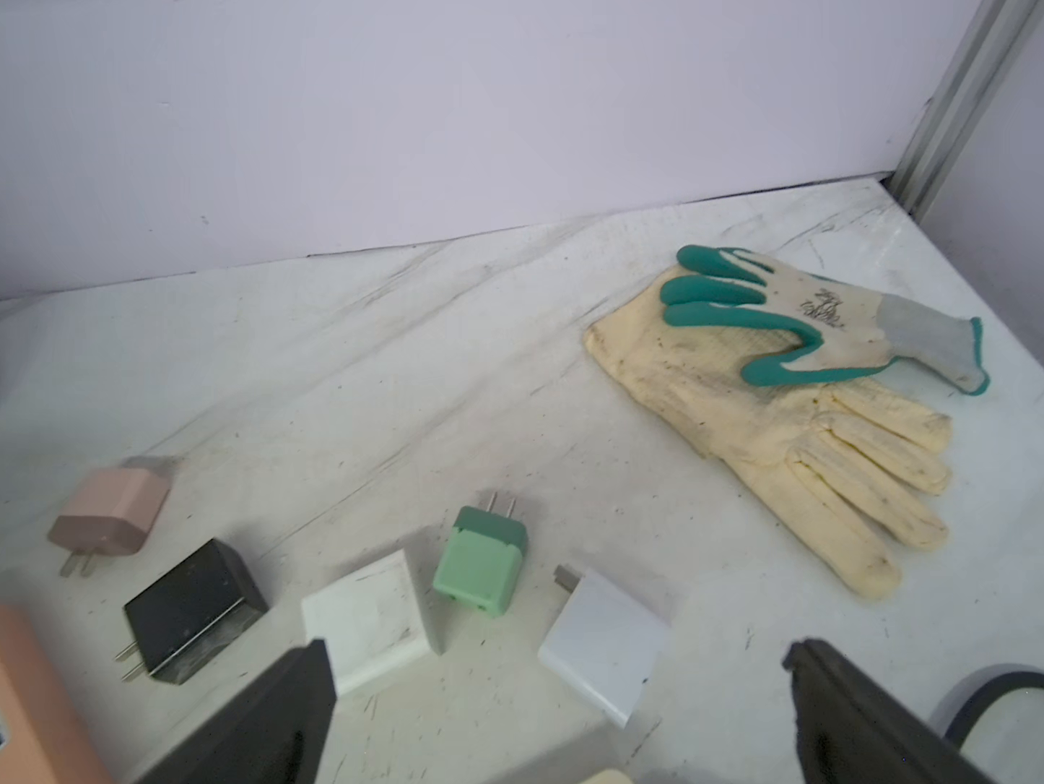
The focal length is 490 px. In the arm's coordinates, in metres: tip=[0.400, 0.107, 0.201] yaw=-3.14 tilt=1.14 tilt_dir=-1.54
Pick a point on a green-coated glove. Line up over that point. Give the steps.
Green-coated glove: at (827, 321)
Going straight down, the gripper lands at: (580, 755)
Error right in the picture: about 0.198 m
Error up in the picture: about 0.257 m
Picture right, in the arm's axes = (cos(yaw), sin(yaw)) = (cos(-3.14), sin(-3.14)) = (-1.000, -0.002)
Picture up, in the arm's axes = (-sin(yaw), cos(yaw)) = (0.002, -1.000)
Move = error right * picture right + error up * picture up = 0.198 * (-1.000, -0.002) + 0.257 * (0.002, -1.000) = (-0.197, -0.257) m
Target = tip + move = (0.400, 0.107) + (-0.197, -0.257) = (0.203, -0.150) m
Length of the move = sqrt((-0.197)^2 + (-0.257)^2) = 0.324 m
Lined up already (within 0.02 m)? 0.324 >= 0.02, so no
